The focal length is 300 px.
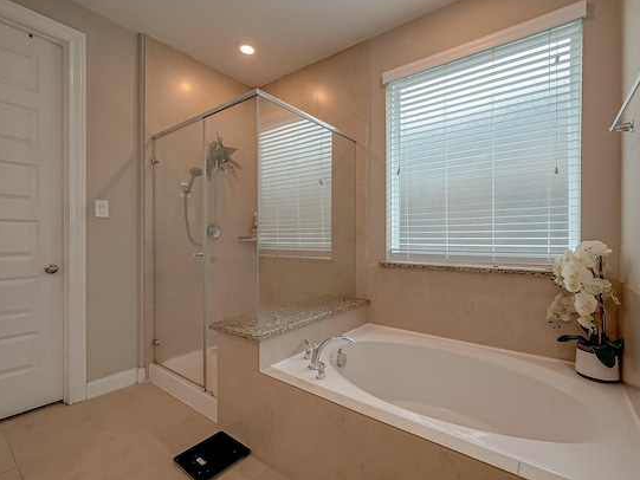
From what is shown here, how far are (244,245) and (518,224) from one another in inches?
62.5

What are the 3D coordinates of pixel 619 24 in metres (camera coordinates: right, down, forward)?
(1.36, -0.97, 1.29)

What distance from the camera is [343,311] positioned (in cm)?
188

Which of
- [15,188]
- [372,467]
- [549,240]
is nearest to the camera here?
[372,467]

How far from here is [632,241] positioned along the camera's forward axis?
3.57 ft

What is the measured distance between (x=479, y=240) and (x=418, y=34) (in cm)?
137

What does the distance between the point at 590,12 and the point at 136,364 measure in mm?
3315

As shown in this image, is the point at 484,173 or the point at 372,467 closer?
the point at 372,467

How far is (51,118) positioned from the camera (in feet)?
6.10

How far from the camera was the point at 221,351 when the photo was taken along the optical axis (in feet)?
5.15

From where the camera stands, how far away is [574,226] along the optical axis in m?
1.40

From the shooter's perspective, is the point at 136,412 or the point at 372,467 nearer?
the point at 372,467

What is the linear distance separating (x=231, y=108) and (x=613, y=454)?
221 cm

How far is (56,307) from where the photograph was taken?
188 centimetres

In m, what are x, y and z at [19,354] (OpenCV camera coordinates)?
(-1.65, 0.63, 1.77)

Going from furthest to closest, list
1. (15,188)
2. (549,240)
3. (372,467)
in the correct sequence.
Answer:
(15,188)
(549,240)
(372,467)

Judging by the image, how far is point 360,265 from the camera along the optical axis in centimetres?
217

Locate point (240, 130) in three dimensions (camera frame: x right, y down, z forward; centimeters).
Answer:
(-46, -65, 182)

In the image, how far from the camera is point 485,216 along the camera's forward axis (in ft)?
5.37

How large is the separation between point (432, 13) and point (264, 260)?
1.84m

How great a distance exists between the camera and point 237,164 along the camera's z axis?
1.91 m

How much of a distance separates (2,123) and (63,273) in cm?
85

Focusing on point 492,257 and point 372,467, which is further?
point 492,257
